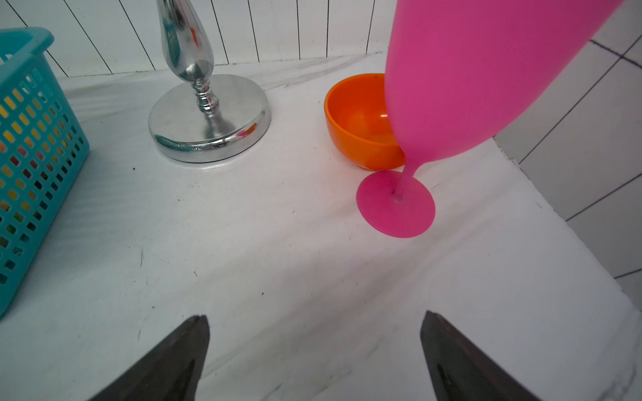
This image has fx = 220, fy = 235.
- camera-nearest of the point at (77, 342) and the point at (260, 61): the point at (77, 342)
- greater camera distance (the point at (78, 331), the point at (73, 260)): the point at (73, 260)
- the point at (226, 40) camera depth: 384 millimeters
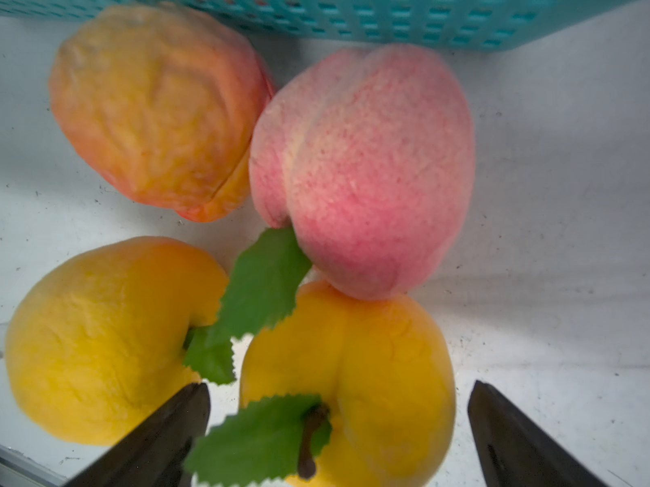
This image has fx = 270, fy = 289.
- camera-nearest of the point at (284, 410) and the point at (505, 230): the point at (284, 410)
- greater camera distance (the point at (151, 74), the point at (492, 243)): the point at (492, 243)
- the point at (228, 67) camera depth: 92 millimeters
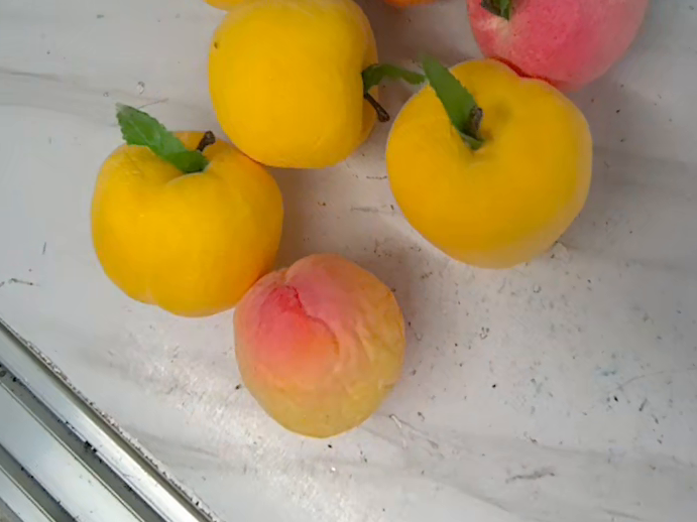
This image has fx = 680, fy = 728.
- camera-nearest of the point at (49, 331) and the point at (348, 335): the point at (348, 335)
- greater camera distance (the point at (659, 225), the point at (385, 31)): the point at (385, 31)
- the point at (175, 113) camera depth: 359 millimeters
